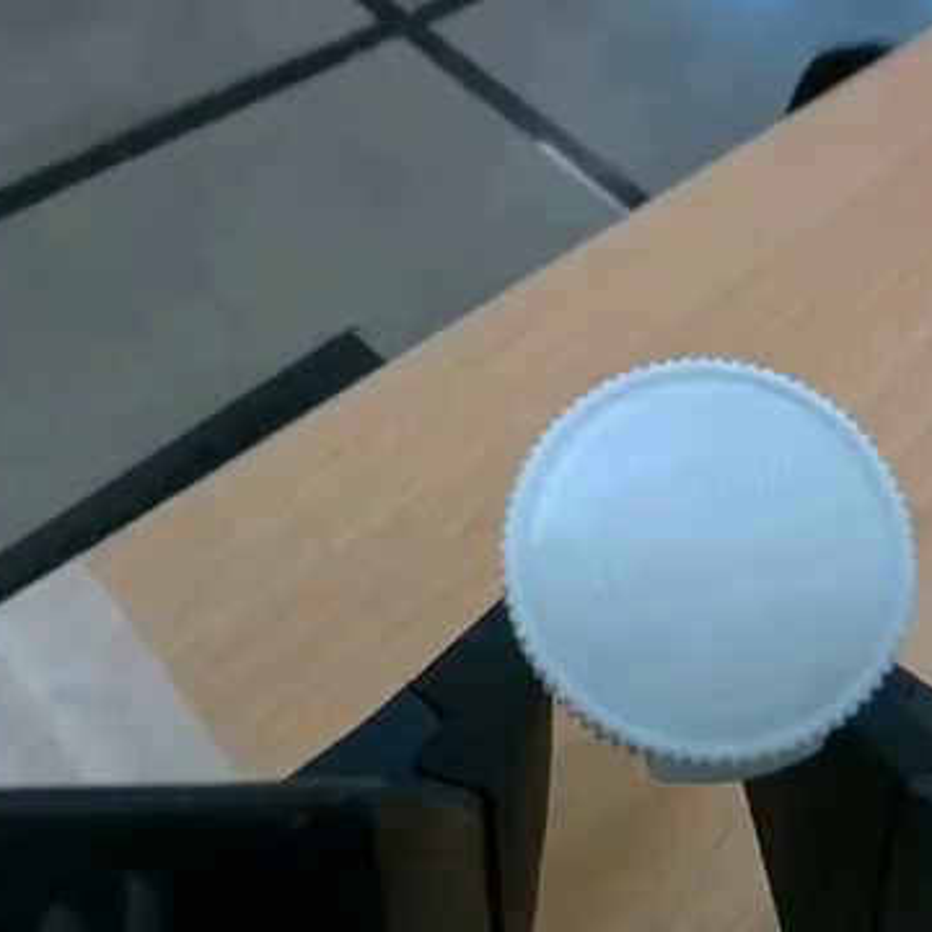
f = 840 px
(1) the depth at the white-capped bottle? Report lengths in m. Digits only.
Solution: 0.064
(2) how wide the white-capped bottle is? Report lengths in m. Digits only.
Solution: 0.032
